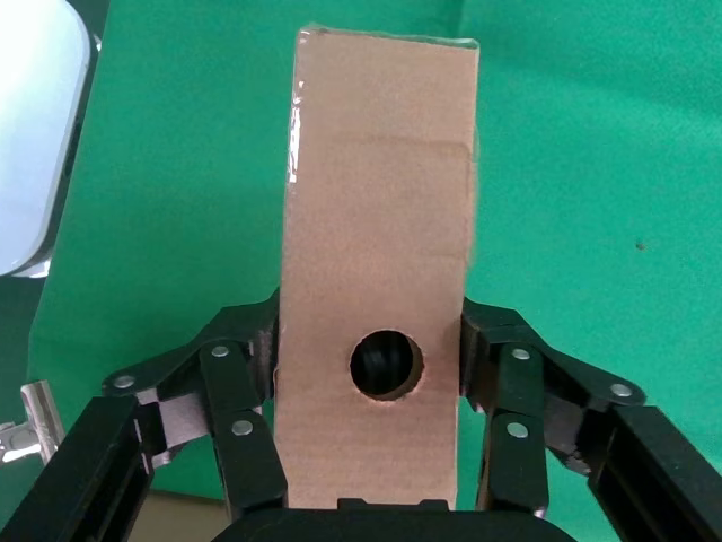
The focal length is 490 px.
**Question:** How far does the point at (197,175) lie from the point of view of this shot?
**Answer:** 0.359 m.

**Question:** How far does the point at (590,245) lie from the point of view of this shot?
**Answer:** 0.392 m.

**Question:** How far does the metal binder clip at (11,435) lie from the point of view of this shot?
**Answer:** 0.327 m.

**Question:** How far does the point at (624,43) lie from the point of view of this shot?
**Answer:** 0.393 m.

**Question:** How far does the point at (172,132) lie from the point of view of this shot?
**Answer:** 0.359 m.

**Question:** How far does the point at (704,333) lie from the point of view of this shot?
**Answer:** 0.397 m.

